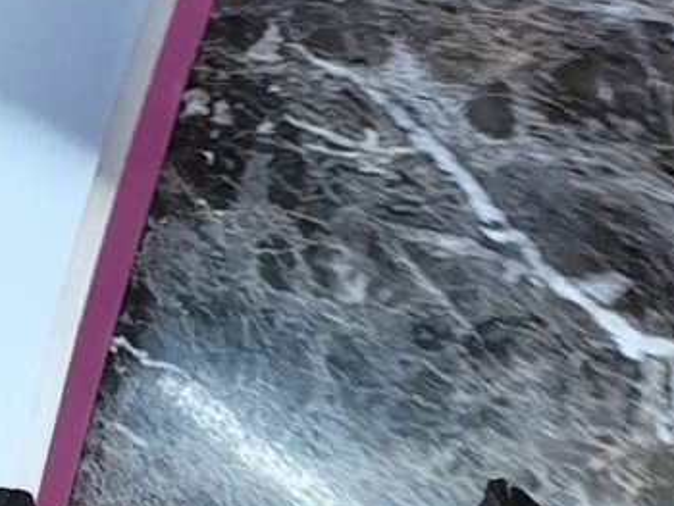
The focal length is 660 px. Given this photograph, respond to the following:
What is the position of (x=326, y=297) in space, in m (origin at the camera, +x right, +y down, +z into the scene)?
(-0.003, 0.014, 0.208)

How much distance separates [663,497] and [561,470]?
0.030 metres

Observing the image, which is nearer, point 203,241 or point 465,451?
point 465,451

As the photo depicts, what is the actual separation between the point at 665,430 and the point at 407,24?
142 millimetres

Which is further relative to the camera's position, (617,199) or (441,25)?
(441,25)

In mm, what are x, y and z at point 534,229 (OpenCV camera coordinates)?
(55, -6, 179)

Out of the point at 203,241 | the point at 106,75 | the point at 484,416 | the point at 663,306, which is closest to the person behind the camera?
the point at 663,306

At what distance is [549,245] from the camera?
6.98 inches

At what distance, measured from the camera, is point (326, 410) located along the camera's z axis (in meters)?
0.205

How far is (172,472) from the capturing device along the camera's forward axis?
0.231 metres

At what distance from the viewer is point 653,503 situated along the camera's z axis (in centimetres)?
15.9

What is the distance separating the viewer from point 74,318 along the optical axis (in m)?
0.236

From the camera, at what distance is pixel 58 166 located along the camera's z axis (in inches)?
10.53

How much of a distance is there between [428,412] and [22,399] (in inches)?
7.05

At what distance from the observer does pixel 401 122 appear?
19.9 centimetres

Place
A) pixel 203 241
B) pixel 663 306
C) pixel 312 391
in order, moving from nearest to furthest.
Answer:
1. pixel 663 306
2. pixel 312 391
3. pixel 203 241

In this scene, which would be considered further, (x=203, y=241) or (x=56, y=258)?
(x=56, y=258)

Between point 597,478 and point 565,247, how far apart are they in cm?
6.4

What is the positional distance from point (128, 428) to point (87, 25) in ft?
0.572

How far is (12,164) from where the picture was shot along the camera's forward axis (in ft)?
0.929

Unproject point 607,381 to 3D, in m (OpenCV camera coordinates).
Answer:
(0.073, 0.035, 0.167)

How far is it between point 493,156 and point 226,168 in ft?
0.308

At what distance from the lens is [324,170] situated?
0.210 metres
